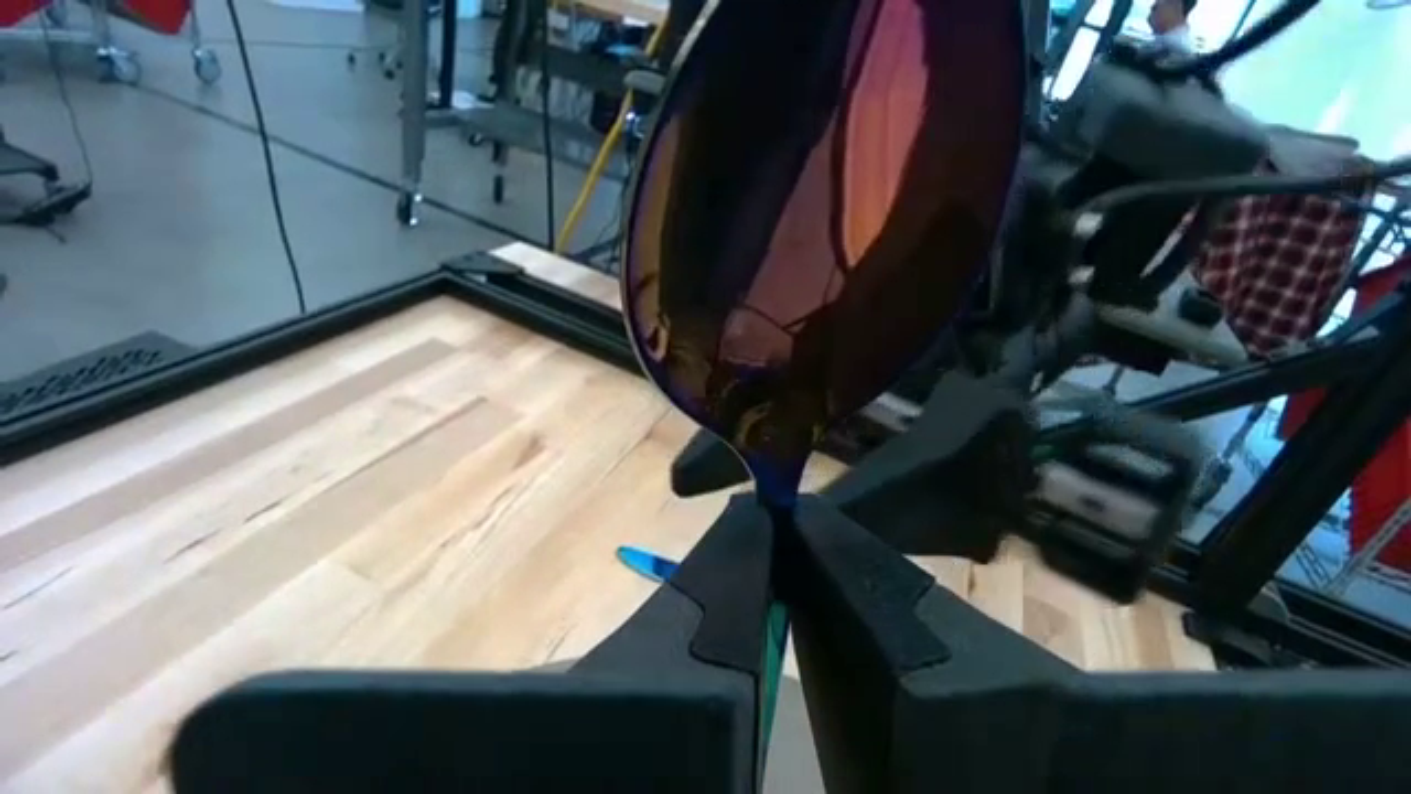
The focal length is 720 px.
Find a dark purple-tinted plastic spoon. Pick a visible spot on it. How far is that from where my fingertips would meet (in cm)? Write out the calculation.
Where the fingertips would meet: at (777, 528), depth ~ 11.0 cm
Dark purple-tinted plastic spoon: at (827, 210), depth ~ 9.2 cm
Forward = object depth - fingertip depth = 9.2 - 11.0 = -1.8 cm
Right of the fingertips ~ 0.5 cm
Down from the fingertips ~ -4.4 cm
Total distance = sqrt(forward**2 + right**2 + down**2) = sqrt((-1.8)**2 + 0.5**2 + (-4.4)**2) = 4.8 cm
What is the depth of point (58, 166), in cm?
253.8
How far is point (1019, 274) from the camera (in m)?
0.23
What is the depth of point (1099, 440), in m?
0.21
